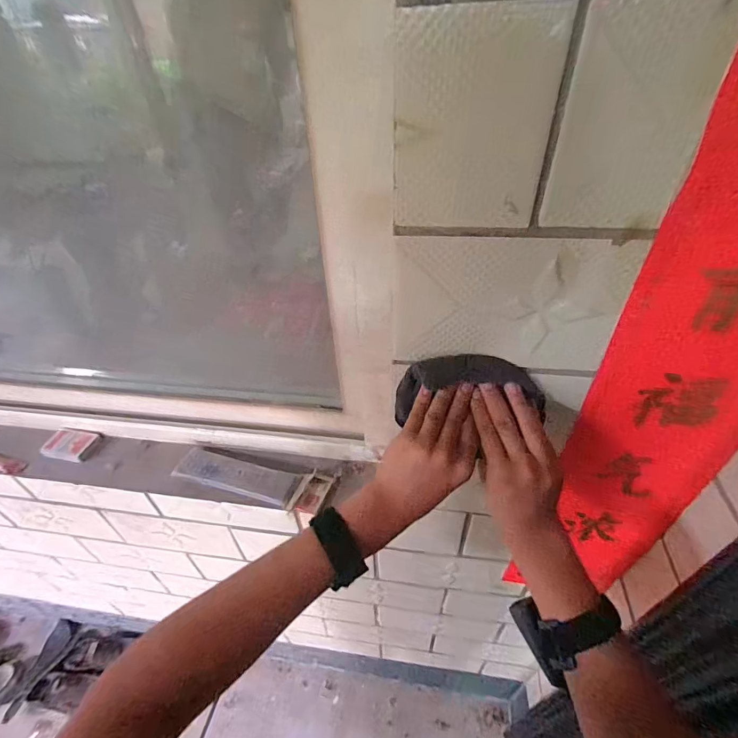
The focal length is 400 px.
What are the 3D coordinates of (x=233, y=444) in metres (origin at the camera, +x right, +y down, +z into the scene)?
(-0.250, 0.140, 0.736)

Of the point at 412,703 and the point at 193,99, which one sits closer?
the point at 412,703

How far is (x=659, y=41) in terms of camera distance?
232mm

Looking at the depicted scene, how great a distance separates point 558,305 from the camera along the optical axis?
34.6cm

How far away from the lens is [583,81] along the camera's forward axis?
0.248m

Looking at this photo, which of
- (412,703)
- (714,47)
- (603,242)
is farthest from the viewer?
(412,703)

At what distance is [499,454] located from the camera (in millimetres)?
359

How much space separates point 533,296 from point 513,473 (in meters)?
0.156

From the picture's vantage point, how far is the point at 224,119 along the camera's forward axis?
1.777 m

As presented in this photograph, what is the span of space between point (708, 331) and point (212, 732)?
1.559 m

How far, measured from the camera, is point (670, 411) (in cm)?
39.5

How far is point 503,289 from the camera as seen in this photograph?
0.346m

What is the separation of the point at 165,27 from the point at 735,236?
2.825 metres

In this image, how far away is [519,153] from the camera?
0.914 feet

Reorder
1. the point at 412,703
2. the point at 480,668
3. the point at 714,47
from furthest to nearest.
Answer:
1. the point at 412,703
2. the point at 480,668
3. the point at 714,47

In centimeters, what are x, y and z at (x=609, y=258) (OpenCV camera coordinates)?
(18.9, -8.7, 31.3)

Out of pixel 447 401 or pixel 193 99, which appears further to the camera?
pixel 193 99

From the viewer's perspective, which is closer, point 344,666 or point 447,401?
point 447,401

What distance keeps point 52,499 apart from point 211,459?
0.311m

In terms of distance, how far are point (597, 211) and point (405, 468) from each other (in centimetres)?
25.3

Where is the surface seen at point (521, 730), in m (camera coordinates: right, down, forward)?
(0.419, 0.992, 1.091)

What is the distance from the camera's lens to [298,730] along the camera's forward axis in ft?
3.865

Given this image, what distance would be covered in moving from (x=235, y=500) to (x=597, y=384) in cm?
56.3
